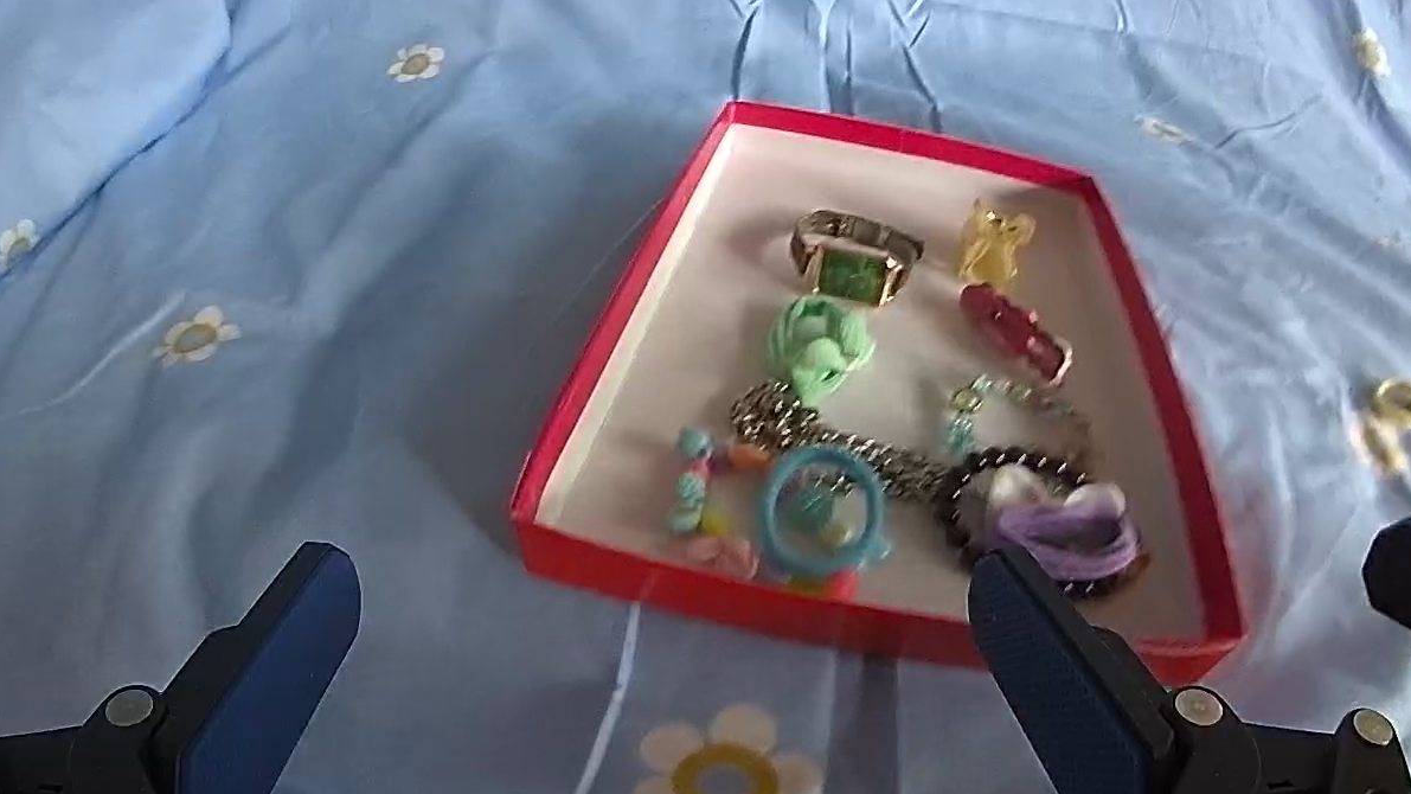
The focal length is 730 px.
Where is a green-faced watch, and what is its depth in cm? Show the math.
Pixel: (859, 261)
Opposite edges: (791, 242), (907, 273)
Apparent size = √((907 − 791)² + (273 − 242)²) = 120 px
True size ≈ 5.0 cm
Depth = focal length × true size ÷ apparent size = 730 × 5.0 ÷ 120 = 30.4 cm
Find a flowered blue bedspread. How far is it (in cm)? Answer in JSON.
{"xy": [233, 74], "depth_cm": 55.7}
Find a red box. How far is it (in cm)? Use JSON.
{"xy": [1181, 613], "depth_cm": 17.1}
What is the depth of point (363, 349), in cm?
30.4
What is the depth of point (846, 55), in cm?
50.9
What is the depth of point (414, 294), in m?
0.33
